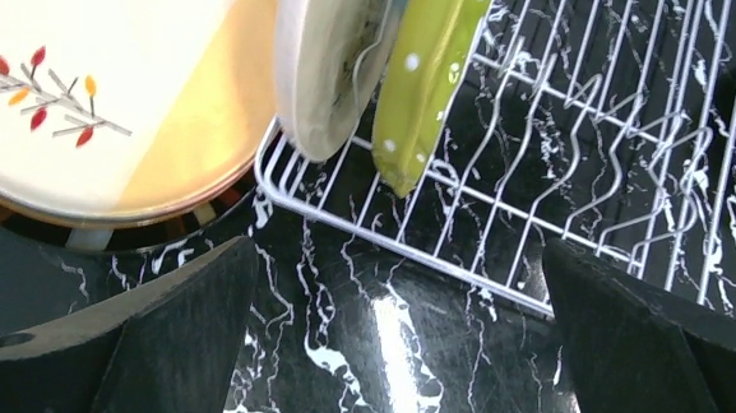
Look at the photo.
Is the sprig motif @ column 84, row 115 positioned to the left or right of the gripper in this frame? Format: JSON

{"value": "left"}

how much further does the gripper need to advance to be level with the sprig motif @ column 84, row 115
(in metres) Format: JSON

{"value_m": 0.14}

